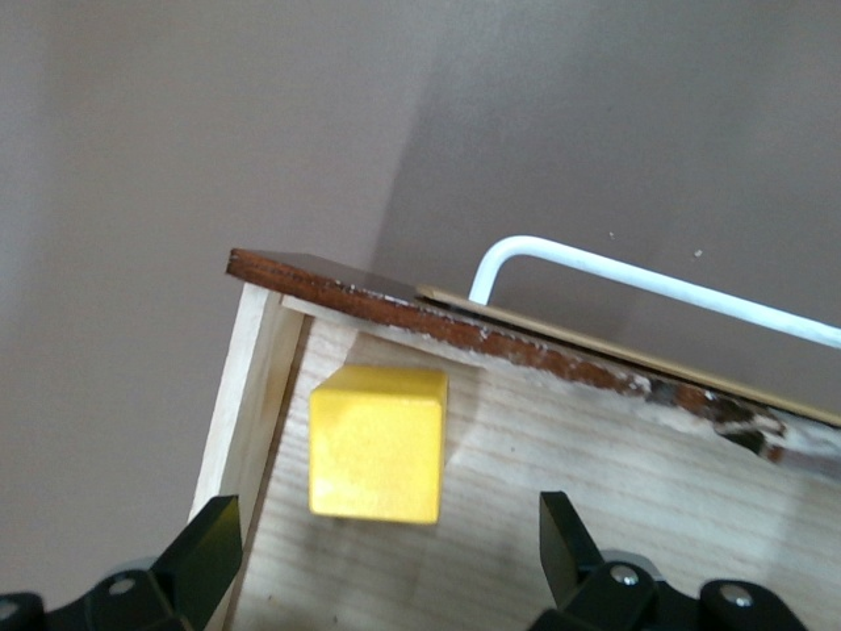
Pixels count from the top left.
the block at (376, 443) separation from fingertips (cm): 3.0
